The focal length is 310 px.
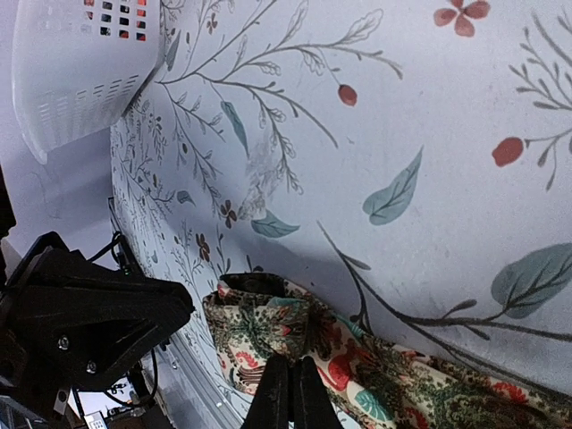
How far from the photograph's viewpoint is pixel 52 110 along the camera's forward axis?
0.168m

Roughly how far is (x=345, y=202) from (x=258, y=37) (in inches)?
3.08

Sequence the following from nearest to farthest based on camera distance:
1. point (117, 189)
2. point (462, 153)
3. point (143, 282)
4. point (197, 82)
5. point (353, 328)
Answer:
point (462, 153), point (353, 328), point (143, 282), point (197, 82), point (117, 189)

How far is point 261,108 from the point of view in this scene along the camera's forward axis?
120 millimetres

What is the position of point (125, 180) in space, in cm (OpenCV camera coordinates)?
(-20.9, -4.0, 35.4)

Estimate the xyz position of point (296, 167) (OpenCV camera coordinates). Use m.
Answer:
(0.003, -0.016, 0.110)

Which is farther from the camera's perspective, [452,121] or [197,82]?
[197,82]

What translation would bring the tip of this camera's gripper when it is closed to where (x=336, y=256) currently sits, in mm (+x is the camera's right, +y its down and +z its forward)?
(15, -37, 9)

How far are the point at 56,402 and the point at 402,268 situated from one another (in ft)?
0.546

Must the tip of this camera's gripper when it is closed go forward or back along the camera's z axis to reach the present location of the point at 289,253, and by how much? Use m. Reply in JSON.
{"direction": "forward", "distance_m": 0.028}

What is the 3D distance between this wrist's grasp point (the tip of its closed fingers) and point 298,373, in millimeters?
11

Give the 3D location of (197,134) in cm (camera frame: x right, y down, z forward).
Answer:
(-5.2, -4.5, 16.7)

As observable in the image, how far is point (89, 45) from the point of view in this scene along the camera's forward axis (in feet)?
0.473

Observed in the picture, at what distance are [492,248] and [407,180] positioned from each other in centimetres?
2.9

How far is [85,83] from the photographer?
0.164 m

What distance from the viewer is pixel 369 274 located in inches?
3.66

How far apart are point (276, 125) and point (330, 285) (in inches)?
2.49

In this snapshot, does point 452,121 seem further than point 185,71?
No

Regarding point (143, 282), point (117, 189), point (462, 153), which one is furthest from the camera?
point (117, 189)

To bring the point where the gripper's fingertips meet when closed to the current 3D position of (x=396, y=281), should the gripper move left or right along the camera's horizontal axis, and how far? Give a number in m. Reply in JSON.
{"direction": "right", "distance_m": 0.031}

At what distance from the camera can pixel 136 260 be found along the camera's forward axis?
386 millimetres

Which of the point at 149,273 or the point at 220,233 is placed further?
the point at 149,273

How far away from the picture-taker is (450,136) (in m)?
0.066

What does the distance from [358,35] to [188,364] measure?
1.063ft

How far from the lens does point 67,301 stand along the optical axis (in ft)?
0.334

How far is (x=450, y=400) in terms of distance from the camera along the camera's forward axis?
0.205 ft

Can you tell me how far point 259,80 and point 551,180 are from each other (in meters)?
0.108
